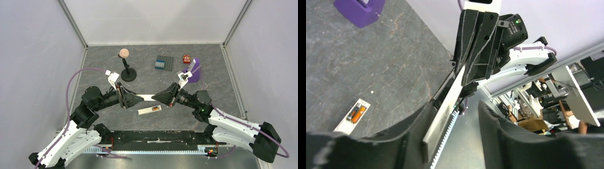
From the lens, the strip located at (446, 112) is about 14 centimeters away.
